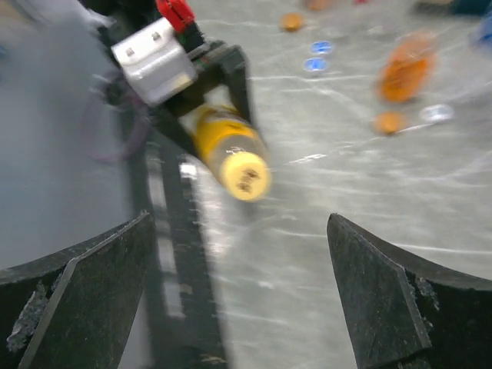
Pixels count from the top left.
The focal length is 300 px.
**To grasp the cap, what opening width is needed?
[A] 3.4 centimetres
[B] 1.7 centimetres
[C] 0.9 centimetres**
A

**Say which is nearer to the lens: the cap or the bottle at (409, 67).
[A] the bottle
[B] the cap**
B

